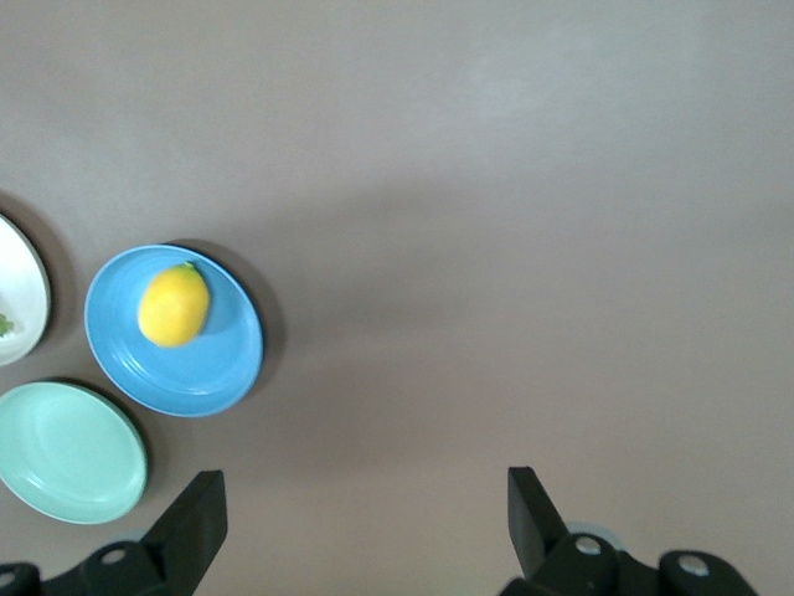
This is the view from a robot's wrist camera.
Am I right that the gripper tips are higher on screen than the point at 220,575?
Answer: yes
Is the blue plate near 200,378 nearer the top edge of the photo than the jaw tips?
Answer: yes
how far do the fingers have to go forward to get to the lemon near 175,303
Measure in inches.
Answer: 12.4 in
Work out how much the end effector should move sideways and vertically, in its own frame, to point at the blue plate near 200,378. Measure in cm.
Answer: 21.6 cm to the left and 7.5 cm down
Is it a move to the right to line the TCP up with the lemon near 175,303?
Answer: no
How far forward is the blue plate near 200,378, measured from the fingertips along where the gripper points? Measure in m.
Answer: 0.384 m
